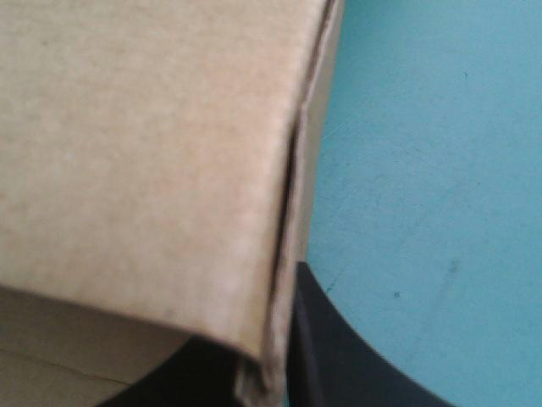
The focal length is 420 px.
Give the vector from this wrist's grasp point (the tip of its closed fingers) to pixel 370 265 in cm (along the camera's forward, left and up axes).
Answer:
(12.0, -5.7, -1.5)

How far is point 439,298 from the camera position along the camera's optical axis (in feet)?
0.77

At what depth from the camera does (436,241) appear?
24.8 cm

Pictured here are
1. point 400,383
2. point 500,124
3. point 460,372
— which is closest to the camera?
point 400,383

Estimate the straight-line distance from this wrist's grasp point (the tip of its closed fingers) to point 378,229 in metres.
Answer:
0.14

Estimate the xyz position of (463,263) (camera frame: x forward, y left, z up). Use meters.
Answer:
(0.241, -0.111, -0.045)

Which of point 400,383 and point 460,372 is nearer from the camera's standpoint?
point 400,383

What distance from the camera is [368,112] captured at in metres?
0.29

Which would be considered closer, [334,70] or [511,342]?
[511,342]

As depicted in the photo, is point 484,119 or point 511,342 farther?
point 484,119

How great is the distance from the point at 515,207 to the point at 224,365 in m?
0.24

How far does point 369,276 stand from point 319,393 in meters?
0.19

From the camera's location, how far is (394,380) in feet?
0.22

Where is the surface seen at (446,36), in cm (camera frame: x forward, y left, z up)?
(31.4, -13.1, 10.9)

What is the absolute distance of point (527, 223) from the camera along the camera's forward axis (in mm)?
250

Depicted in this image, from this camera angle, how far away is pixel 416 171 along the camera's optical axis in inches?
10.53

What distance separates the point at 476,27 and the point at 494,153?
108mm

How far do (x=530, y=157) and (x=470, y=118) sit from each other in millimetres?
44

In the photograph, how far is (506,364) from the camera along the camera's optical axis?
8.60 inches

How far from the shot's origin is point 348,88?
297mm

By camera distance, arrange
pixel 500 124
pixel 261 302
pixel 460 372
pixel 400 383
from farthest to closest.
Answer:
pixel 500 124, pixel 460 372, pixel 261 302, pixel 400 383

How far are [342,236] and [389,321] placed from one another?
5.3 centimetres

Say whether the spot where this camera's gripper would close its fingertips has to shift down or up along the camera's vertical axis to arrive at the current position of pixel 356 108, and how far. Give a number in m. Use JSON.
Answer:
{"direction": "up", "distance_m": 0.084}

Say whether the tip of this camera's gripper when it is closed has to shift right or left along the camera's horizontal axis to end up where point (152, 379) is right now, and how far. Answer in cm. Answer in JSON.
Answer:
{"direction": "left", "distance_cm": 2.0}

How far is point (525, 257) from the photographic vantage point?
0.793ft

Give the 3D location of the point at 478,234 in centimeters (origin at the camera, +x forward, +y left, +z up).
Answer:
(24.8, -12.3, -3.0)

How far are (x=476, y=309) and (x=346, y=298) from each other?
7.0 centimetres
